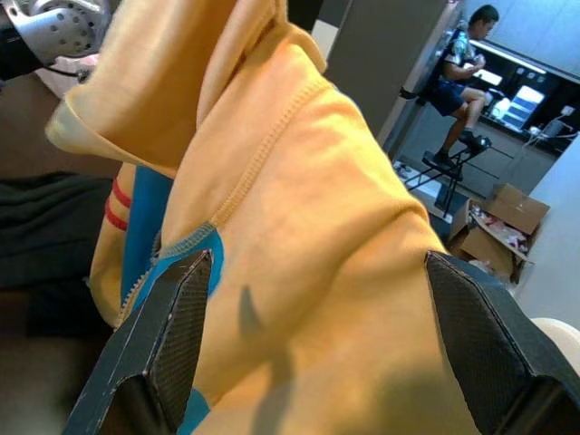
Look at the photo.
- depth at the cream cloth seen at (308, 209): 14.5 cm.
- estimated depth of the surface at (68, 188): 53.3 cm.
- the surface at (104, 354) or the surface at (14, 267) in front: The surface at (104, 354).
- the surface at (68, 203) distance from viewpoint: 51.2 cm.
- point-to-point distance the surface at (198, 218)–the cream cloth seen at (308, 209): 8.0 cm.
